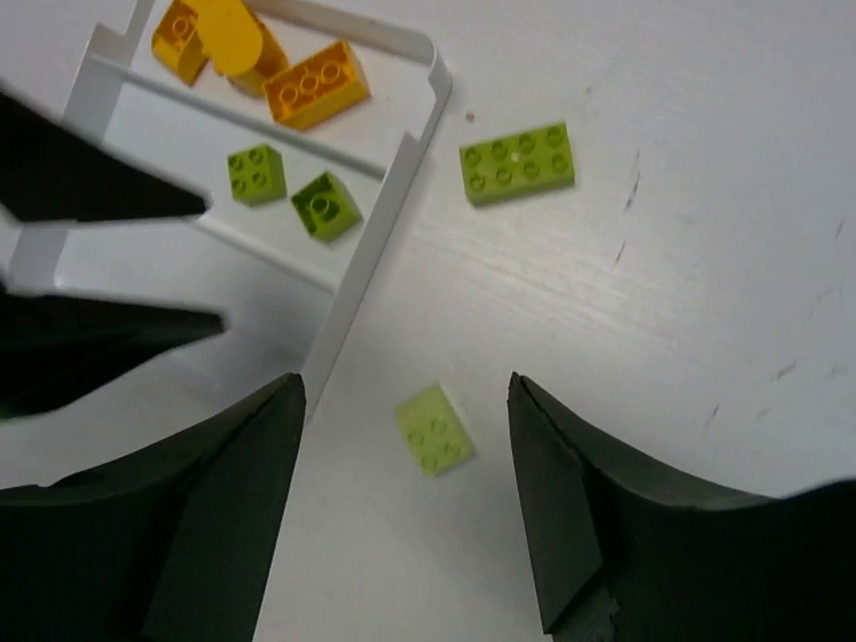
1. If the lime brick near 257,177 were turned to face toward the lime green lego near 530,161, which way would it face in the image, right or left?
Right.
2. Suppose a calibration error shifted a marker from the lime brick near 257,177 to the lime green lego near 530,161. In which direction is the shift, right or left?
Right.
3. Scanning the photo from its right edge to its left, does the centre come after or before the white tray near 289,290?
Before.
